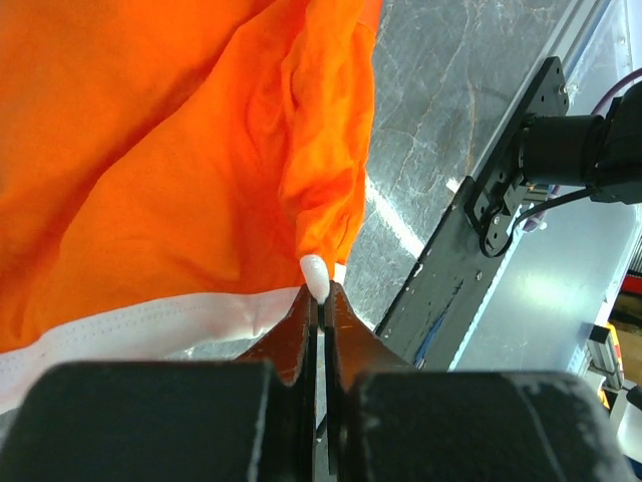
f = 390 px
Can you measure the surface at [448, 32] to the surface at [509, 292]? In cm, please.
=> 27.9 cm
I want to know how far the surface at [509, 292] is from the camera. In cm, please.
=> 43.4 cm
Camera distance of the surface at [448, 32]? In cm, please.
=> 28.9 cm
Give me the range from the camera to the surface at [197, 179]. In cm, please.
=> 14.8 cm
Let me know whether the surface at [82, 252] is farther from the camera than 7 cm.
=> yes
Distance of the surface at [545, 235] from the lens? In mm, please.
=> 473 mm
